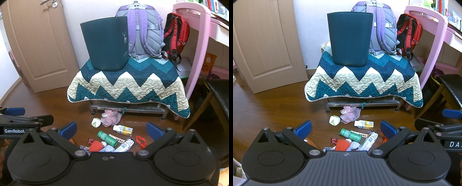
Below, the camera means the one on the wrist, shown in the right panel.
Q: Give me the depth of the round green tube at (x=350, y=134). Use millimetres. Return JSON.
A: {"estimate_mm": 649}
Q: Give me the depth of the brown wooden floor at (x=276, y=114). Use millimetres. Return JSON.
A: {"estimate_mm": 789}
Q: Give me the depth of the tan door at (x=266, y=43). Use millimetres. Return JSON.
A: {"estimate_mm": 649}
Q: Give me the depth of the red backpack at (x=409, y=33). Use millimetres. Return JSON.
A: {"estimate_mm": 578}
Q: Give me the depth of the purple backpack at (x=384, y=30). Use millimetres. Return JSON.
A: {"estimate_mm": 596}
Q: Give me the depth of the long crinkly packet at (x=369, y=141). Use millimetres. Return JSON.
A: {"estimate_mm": 599}
